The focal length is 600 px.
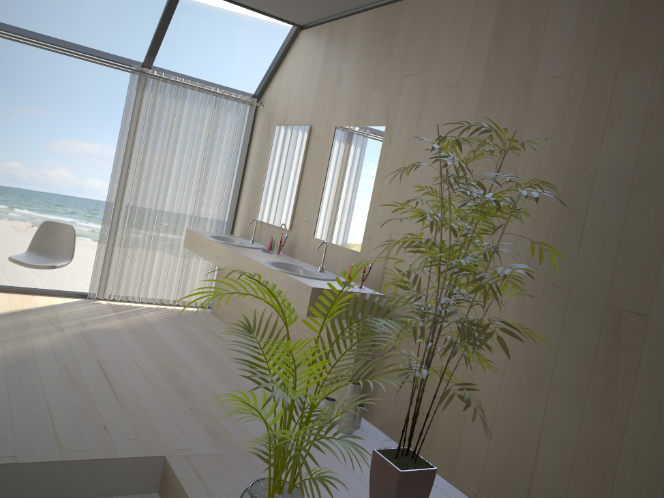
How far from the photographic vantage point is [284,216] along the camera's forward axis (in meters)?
5.02

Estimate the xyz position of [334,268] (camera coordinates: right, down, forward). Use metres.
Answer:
(0.02, 0.14, 4.32)

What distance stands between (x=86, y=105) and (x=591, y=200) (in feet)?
46.1

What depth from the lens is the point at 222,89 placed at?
567 cm

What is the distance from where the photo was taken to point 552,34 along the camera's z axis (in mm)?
2913

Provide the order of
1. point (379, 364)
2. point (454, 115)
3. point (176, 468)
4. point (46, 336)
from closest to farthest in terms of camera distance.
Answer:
point (176, 468) → point (454, 115) → point (379, 364) → point (46, 336)

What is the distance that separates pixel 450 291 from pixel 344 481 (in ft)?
3.45

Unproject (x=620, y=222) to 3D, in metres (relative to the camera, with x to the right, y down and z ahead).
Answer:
(1.19, -0.11, 2.51)

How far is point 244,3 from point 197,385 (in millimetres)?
3096

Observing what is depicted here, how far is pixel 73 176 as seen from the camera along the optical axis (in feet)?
47.5

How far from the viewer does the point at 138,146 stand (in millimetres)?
5251

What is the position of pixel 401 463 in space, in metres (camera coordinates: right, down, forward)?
(0.29, 0.89, 2.58)

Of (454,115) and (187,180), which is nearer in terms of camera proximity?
(454,115)

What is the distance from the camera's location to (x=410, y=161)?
3731 millimetres

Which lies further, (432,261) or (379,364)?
(379,364)

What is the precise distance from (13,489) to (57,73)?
13.6 m

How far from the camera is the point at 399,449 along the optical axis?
2604 millimetres

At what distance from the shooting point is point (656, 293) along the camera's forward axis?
2354 millimetres

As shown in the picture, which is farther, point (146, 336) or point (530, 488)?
point (146, 336)

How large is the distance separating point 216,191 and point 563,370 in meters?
3.85

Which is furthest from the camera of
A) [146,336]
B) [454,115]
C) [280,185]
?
[280,185]

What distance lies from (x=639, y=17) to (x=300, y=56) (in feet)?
10.5

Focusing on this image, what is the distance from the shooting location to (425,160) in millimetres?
3615
